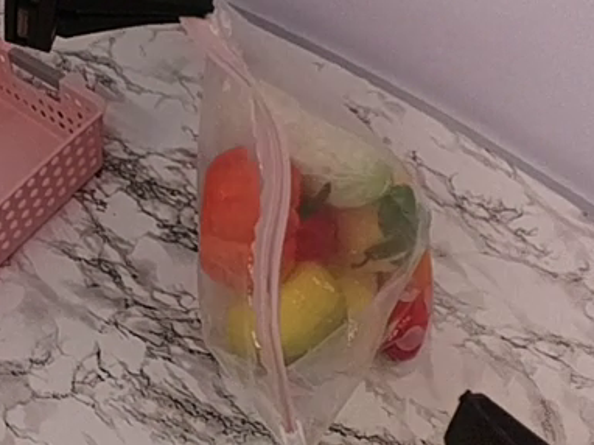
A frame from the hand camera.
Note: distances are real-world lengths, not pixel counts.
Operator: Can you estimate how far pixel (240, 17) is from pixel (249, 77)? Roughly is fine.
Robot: around 50 cm
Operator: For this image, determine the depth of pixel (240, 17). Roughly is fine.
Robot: around 70 cm
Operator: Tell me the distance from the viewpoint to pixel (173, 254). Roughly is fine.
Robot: around 48 cm
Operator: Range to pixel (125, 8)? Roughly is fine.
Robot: around 23 cm
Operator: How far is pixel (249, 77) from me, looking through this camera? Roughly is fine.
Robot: around 25 cm
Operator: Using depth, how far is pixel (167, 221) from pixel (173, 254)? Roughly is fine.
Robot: around 4 cm
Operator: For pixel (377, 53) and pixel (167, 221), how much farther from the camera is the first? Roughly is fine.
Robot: around 18 cm
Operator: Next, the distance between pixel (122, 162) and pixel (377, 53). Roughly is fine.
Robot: around 36 cm
